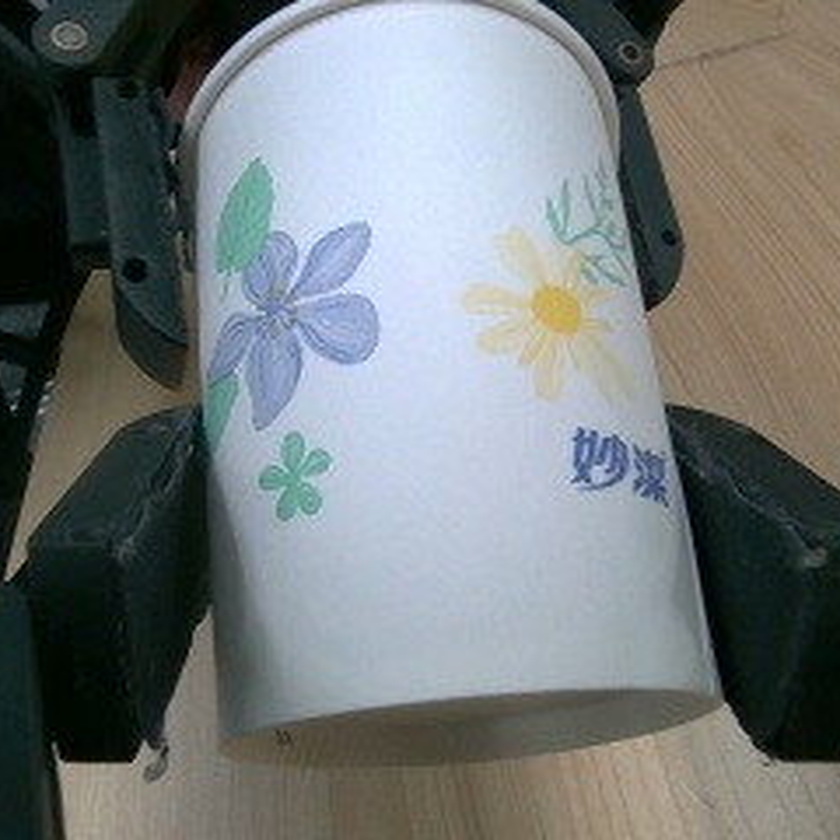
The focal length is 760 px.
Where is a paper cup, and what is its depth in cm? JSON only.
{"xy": [456, 600], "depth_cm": 6.8}
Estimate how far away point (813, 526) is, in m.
0.067
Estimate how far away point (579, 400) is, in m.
0.076
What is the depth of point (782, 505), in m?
0.071
